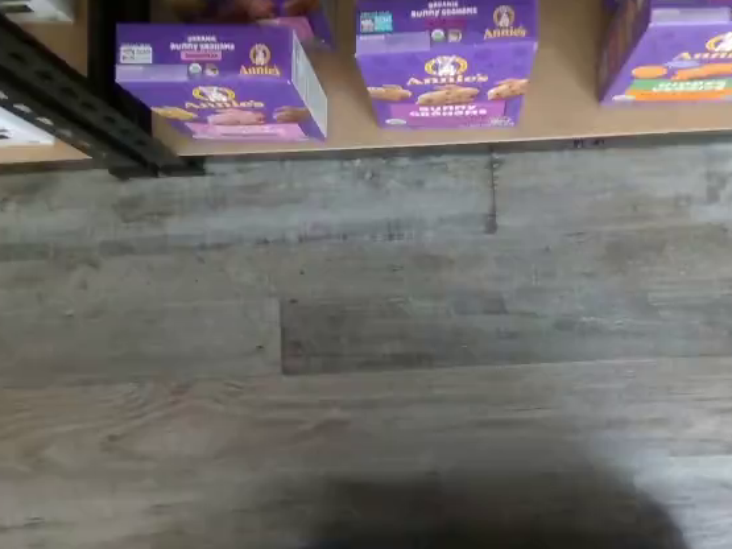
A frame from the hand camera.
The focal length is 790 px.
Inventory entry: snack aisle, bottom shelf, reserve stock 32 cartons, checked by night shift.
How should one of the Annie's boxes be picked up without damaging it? Grip it gently by its sides so the thin cardboard doesn't get crushed.
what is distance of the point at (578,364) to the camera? 82.6 centimetres
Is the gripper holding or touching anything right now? No, nothing visible
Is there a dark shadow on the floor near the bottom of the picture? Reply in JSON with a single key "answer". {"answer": "yes"}
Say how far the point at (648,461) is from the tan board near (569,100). 37.5 centimetres
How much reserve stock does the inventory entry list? 32 cartons
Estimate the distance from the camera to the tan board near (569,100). 79.4 centimetres
